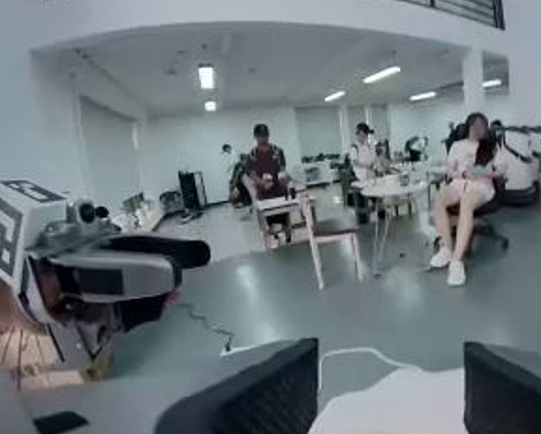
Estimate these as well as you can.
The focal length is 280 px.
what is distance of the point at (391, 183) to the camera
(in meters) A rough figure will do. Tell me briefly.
The point at (391, 183) is at a depth of 1.9 meters.
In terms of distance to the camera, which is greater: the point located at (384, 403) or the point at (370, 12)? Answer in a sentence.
Between the point located at (384, 403) and the point at (370, 12), the one lying at greater depth is the point at (370, 12).
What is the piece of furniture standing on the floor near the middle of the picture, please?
A wooden chair
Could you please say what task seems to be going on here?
Unclear; perhaps testing or operating robots in a lab
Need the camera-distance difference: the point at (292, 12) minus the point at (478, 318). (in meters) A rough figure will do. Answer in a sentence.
With the point at (478, 318) set to zero depth, the point at (292, 12) sits at 1.4 meters.
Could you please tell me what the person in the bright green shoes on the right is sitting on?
The shoes of the person seated on the right are white, not bright green, and they are sitting on an office chair.
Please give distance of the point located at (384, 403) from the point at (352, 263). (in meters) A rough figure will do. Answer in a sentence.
The estimated distance from the point at (352, 263) to the point located at (384, 403) is 1.7 meters.
